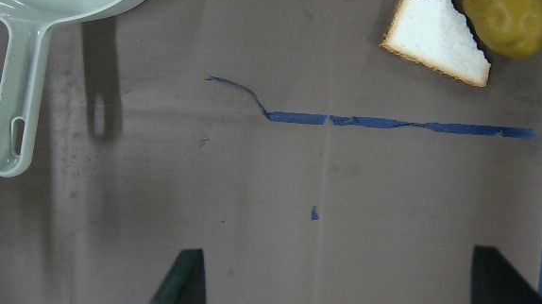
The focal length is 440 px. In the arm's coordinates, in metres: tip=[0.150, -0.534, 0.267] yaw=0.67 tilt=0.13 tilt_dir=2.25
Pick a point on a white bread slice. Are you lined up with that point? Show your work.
White bread slice: at (429, 33)
Spot straight below the gripper: (318, 161)
Error right in the image ≈ 0.109 m
Error up in the image ≈ 0.123 m
Image right, in the arm's axes = (cos(yaw), sin(yaw)) = (cos(0.67), sin(0.67)) = (0.784, 0.621)
Image up, in the arm's axes = (-sin(yaw), cos(yaw)) = (-0.621, 0.784)
Move = error right · image right + error up · image up = 0.109 · (0.784, 0.621) + 0.123 · (-0.621, 0.784) = (0.009, 0.164) m
New position = tip + move = (0.150, -0.534) + (0.009, 0.164) = (0.159, -0.370) m
Distance to move = √(0.009² + 0.164²) = 0.164 m
Lined up (within 0.02 m)? 0.164 ≥ 0.02, so no
